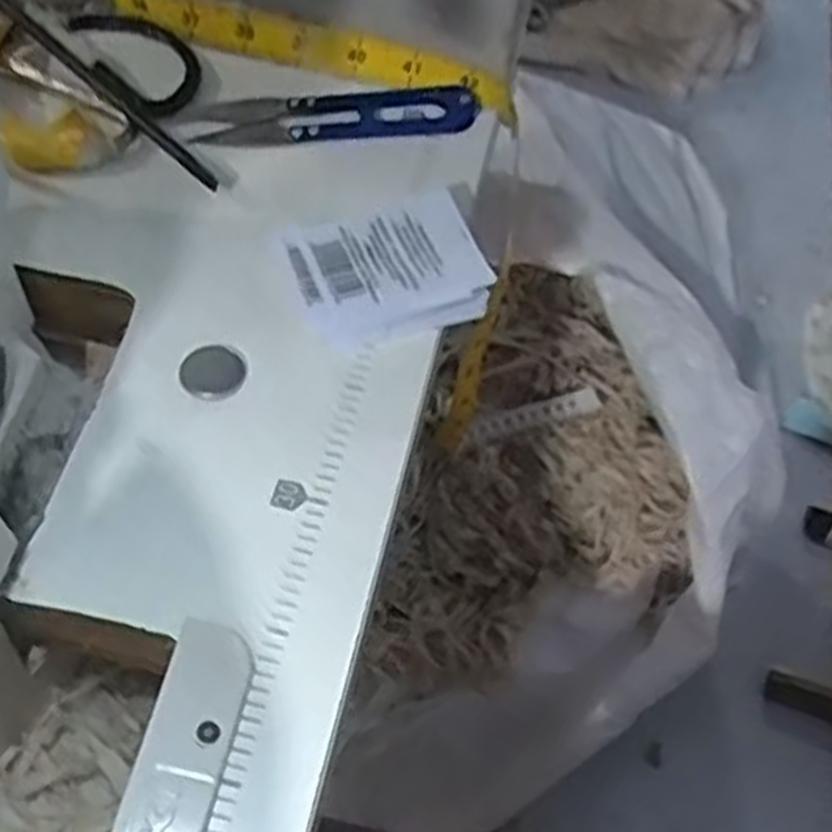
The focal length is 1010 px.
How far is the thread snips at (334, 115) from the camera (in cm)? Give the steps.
Endpoints: (190, 123), (480, 106)
Real size ≈ 12.1 cm
Apparent size = √((480 - 190)² + (123 - 106)²) = 290 px
Distance from the camera = focal length · real size / apparent size = 1010 · 12.1 / 290 = 42.1 cm
